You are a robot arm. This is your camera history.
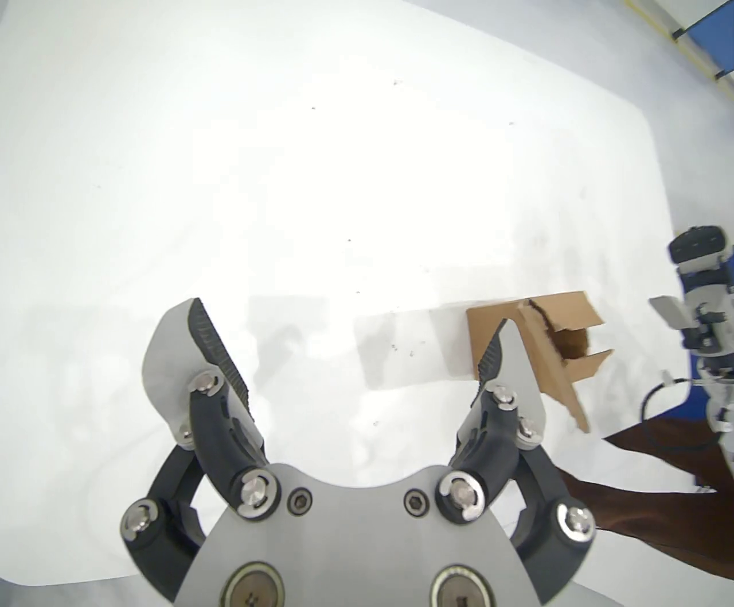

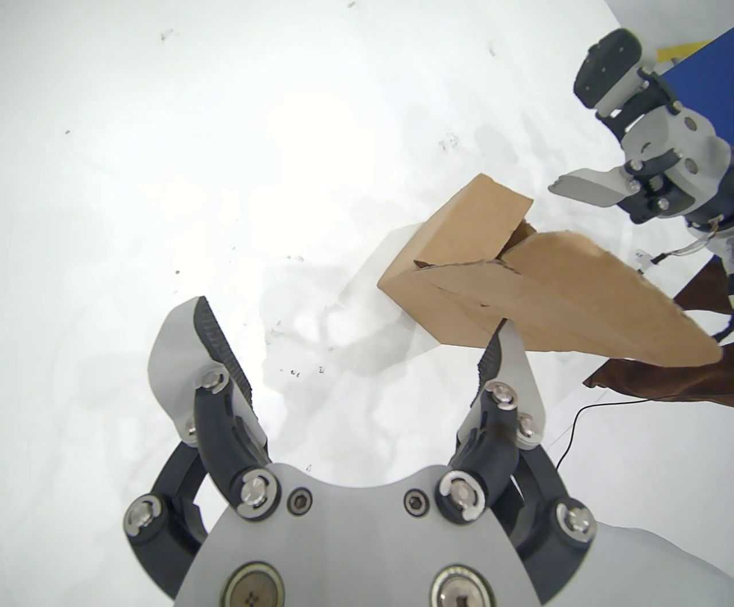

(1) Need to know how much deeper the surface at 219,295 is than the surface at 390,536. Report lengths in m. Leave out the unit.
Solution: 0.155
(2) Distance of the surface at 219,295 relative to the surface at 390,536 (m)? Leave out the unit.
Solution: 0.199
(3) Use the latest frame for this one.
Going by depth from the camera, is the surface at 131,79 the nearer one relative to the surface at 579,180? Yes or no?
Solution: no
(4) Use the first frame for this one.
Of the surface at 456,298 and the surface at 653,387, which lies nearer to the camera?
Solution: surface at 456,298
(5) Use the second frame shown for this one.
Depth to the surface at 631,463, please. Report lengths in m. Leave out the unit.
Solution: 1.199
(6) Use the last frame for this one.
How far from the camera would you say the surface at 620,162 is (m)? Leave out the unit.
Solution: 0.320
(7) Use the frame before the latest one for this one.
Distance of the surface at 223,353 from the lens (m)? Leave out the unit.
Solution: 0.098
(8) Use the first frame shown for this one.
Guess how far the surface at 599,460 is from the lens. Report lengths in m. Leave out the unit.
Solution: 1.294
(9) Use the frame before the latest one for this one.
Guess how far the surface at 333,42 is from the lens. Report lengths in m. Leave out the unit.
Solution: 0.281
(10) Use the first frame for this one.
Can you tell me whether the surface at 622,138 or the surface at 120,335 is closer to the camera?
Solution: surface at 120,335
